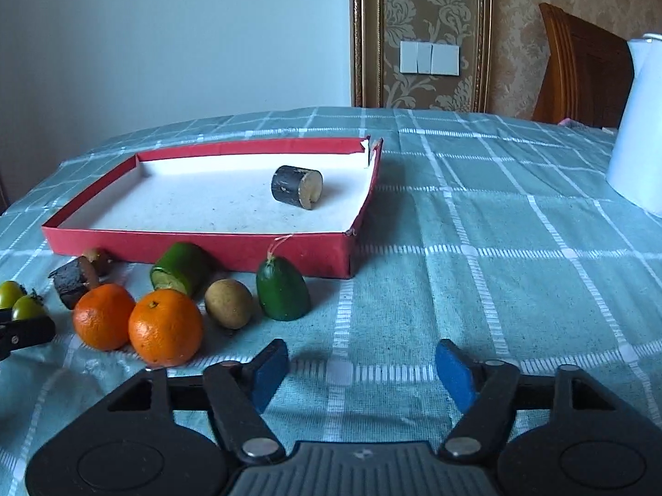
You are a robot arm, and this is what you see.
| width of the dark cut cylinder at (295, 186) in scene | 4 cm |
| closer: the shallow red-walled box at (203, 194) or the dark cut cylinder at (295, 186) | the dark cut cylinder |
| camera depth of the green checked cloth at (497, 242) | 26 cm |
